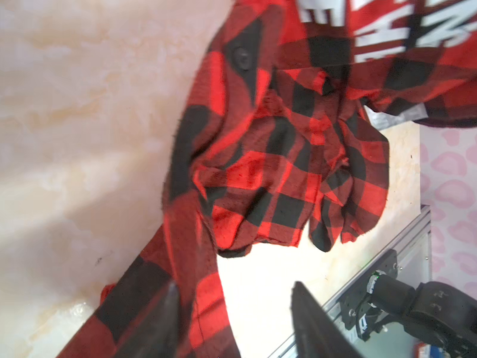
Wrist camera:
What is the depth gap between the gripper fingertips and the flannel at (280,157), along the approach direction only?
6.3 in more.
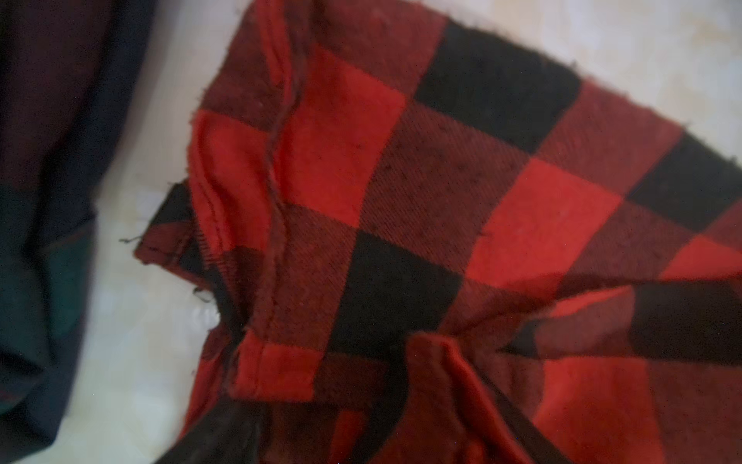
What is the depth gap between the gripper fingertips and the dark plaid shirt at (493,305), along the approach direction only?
0.5 in more.
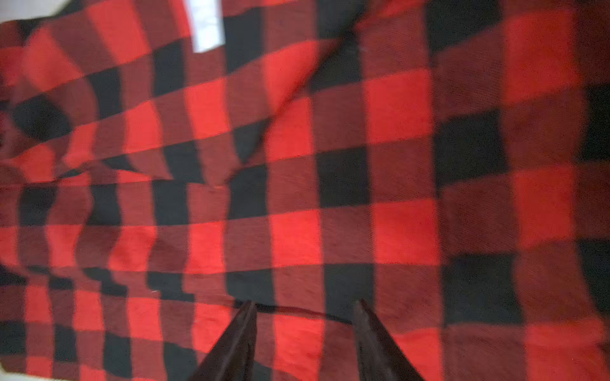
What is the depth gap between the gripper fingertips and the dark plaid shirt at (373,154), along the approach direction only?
2.8 in more.
